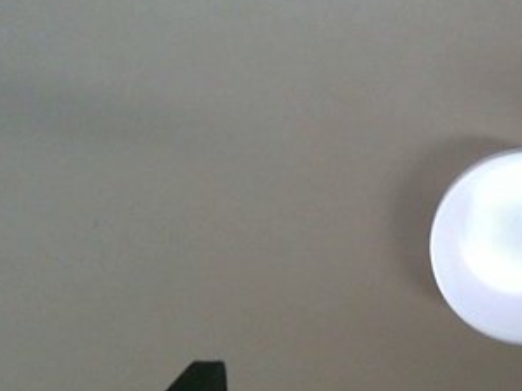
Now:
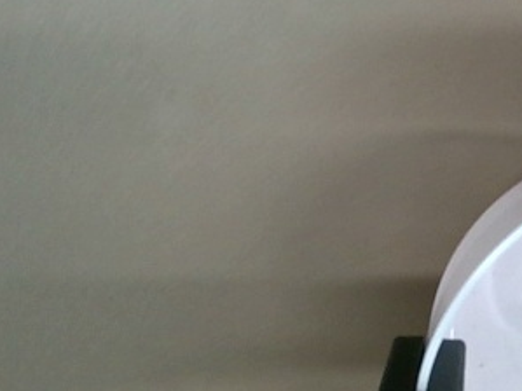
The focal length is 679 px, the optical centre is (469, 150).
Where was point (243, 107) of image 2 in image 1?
[437, 98]
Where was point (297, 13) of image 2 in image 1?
[471, 61]
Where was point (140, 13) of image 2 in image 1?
[402, 48]
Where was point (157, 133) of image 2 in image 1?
[396, 102]
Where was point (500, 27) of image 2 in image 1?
out of view
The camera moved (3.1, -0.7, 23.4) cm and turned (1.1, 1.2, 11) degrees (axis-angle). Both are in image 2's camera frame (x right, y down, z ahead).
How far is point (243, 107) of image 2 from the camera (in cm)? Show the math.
Same point in image 1: (437, 98)
Lens distortion: small
With the camera's turn undone = (437, 98) rotated by (-1.1, -1.2, -11) degrees = (415, 119)
Disparity in x = 415 − 243 = 172 px
Pixels from centre = 415 − 469 = -54 px
Depth = (focal length × move right − pixels from centre × move ahead) / disparity = (679 × 3.1 − (-54) × 23.4) / 172 = (2104.9 − (-1263.6)) / 172 = 3368.5 / 172 = 19.6 cm
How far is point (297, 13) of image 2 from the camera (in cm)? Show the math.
Same point in image 1: (471, 61)
Lens distortion: small
With the camera's turn undone = (471, 61) rotated by (-1.1, -1.2, -11) degrees = (441, 77)
Disparity in x = 441 − 297 = 144 px
Pixels from centre = 441 − 469 = -28 px
Depth = (focal length × move right − pixels from centre × move ahead) / disparity = (679 × 3.1 − (-28) × 23.4) / 144 = (2104.9 − (-655.2)) / 144 = 2760.1 / 144 = 19.2 cm
